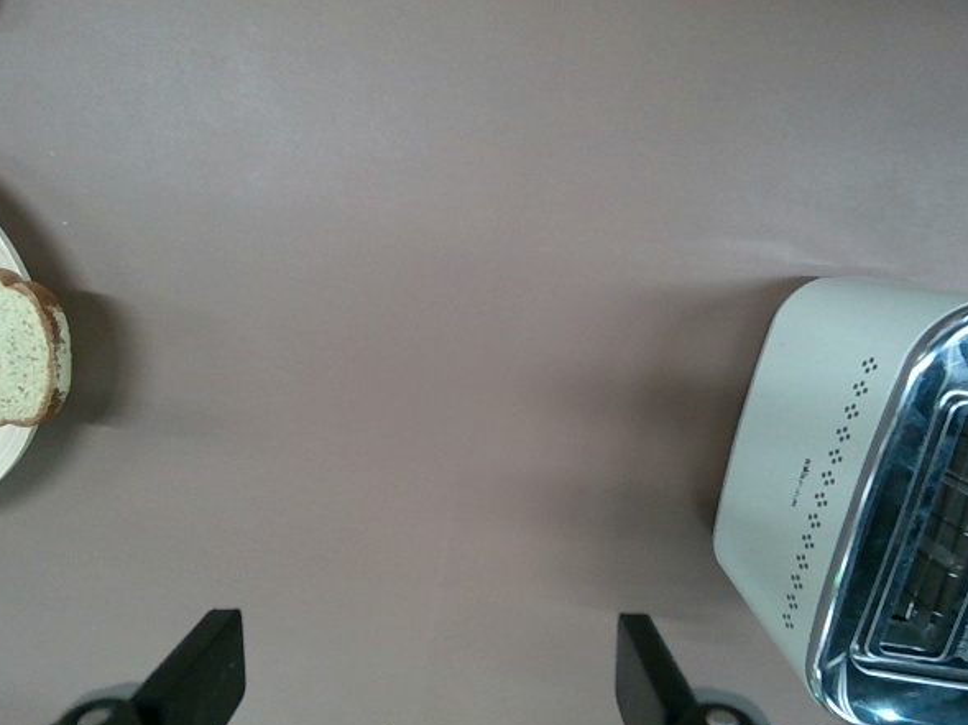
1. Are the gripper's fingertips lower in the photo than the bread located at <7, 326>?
Yes
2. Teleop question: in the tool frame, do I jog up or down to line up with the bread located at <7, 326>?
Up
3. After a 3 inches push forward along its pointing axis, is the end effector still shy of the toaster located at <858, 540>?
Yes
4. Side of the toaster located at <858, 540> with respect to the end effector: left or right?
Right
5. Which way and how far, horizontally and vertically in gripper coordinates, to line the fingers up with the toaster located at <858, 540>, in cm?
Right by 21.1 centimeters and down by 3.4 centimeters
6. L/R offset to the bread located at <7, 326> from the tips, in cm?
Left by 31.0 centimeters
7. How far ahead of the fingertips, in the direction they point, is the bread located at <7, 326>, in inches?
About 11.2 inches
